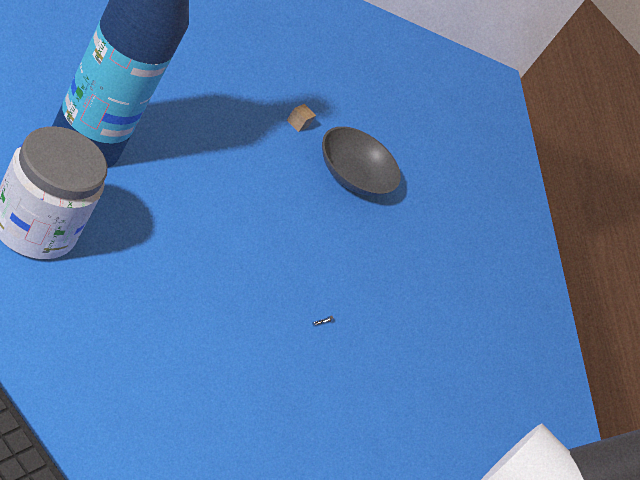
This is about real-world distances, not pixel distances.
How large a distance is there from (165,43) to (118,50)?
44 millimetres

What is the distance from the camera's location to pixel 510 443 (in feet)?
3.805

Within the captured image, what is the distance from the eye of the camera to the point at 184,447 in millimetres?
956

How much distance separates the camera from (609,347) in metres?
2.685

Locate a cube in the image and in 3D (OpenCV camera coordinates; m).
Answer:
(301, 117), at (-0.022, -0.148, 1.322)

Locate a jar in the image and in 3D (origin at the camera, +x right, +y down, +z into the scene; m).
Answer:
(50,192), at (-0.234, -0.041, 0.948)

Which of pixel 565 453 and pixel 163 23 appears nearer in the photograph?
pixel 565 453

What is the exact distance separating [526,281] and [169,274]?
0.496 metres

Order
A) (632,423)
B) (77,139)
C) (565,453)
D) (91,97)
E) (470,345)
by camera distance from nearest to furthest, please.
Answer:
(565,453) → (77,139) → (91,97) → (470,345) → (632,423)

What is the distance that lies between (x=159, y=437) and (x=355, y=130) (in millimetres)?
531

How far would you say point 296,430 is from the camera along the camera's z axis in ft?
3.376

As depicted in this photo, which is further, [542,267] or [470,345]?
[542,267]

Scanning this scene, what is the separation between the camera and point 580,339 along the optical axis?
8.690 feet

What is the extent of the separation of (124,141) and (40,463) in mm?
376

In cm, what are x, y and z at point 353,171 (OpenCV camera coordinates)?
(4.1, -8.3, 132.9)

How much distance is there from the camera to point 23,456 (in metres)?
0.856

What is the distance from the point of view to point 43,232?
97.8 centimetres

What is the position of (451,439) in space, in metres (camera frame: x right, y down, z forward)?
(0.135, 0.205, 1.121)

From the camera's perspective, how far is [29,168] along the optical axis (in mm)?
943
